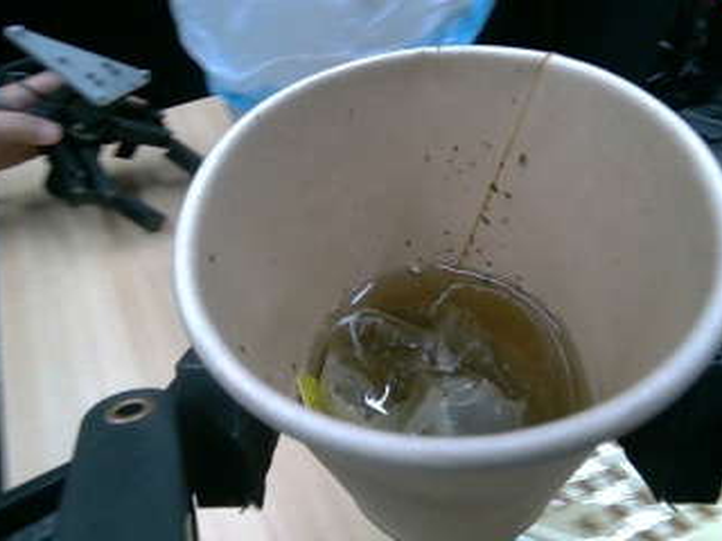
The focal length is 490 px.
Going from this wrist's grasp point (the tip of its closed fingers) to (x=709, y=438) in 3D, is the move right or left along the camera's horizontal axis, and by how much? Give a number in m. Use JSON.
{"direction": "right", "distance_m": 0.034}

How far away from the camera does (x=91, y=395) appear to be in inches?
13.06

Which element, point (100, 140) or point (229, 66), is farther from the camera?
point (100, 140)

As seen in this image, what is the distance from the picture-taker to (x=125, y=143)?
0.474 meters

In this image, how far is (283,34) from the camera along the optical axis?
0.288m

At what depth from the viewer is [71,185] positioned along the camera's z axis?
1.367 feet

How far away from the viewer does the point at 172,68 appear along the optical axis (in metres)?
1.400

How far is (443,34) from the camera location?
0.960 ft

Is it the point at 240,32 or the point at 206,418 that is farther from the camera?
the point at 240,32

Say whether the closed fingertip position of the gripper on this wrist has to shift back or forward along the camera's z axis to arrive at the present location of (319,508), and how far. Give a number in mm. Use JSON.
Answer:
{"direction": "forward", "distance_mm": 154}

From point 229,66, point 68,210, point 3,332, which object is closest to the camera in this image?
point 229,66

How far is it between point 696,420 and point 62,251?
48.7 centimetres

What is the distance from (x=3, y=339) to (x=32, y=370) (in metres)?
0.047

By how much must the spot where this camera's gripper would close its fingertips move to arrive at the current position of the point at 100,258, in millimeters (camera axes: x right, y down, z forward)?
(-237, -17, 320)

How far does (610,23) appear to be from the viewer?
1492mm

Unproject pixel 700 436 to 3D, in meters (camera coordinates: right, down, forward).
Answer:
(0.049, 0.024, 0.068)

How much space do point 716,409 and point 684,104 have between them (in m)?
2.143

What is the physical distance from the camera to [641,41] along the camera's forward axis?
57.50 inches

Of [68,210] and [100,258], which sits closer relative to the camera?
[100,258]

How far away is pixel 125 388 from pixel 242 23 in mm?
243

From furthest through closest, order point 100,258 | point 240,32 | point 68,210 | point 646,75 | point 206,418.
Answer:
point 646,75 > point 68,210 > point 100,258 > point 240,32 > point 206,418

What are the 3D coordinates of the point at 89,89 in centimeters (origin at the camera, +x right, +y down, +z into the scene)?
(-21.3, -14.3, 39.8)

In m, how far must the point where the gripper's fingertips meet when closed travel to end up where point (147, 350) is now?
0.297

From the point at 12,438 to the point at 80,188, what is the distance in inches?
7.86

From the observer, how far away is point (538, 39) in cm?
158.6

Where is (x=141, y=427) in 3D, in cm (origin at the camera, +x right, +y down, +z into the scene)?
(-2.8, 2.0, 6.6)

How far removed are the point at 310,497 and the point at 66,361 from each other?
20.5 cm
